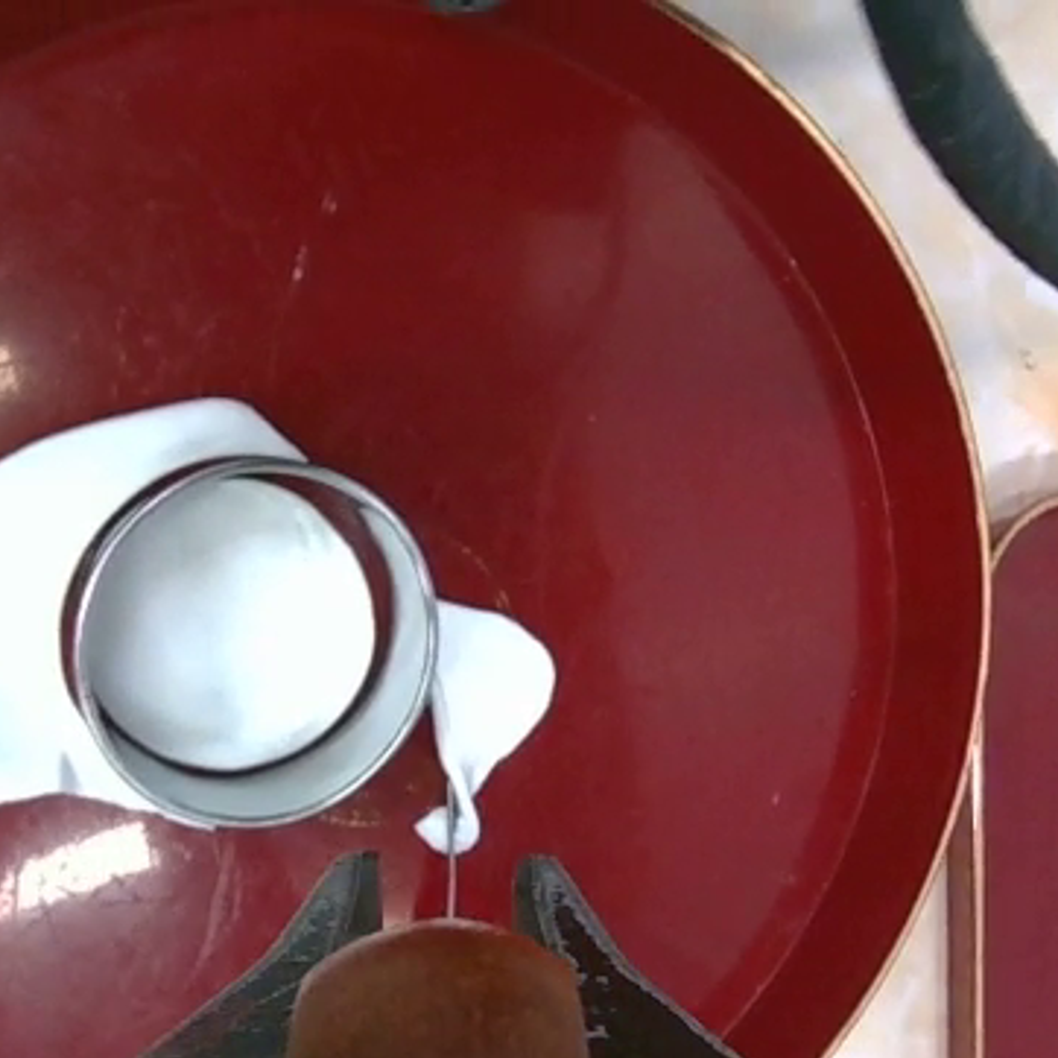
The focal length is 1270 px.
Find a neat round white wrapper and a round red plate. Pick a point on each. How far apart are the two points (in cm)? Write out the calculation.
Neat round white wrapper: pixel (235, 606), depth ≈ 26.6 cm
Round red plate: pixel (483, 235), depth ≈ 27.4 cm
Gap across the image ≈ 9.6 cm
Depth gap = 27.4 - 26.6 = 0.8 cm
Straight-line distance = sqrt(gap across the image^2 + depth gap^2) = sqrt(9.6^2 + 0.8^2) = 9.6 cm
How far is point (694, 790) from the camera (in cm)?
32.0
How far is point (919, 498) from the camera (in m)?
0.314
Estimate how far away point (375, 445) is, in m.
0.275
